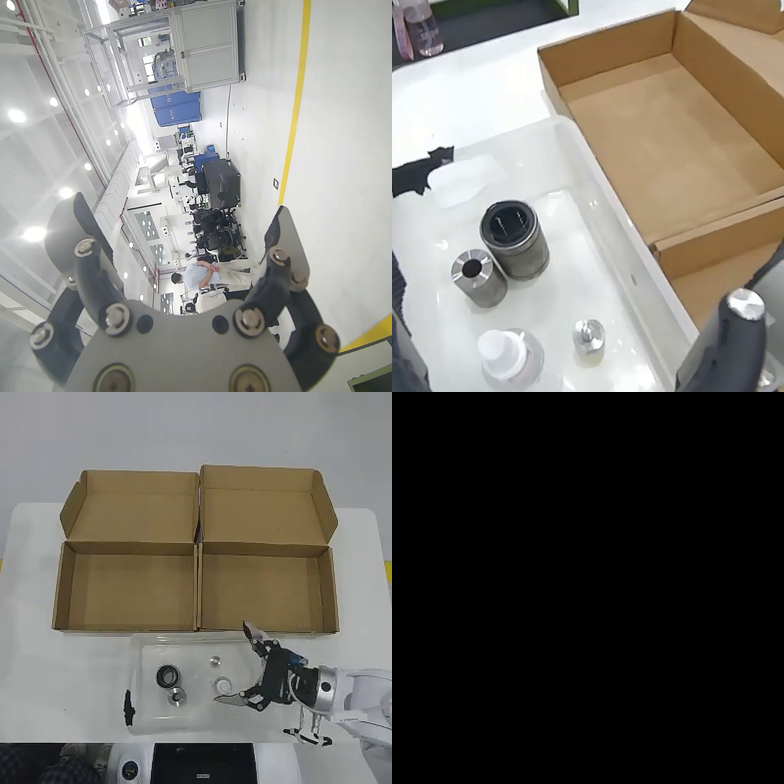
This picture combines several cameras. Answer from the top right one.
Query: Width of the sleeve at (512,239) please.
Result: 47 mm
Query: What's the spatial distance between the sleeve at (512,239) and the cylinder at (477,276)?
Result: 45 mm
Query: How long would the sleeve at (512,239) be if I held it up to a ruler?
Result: 81 mm
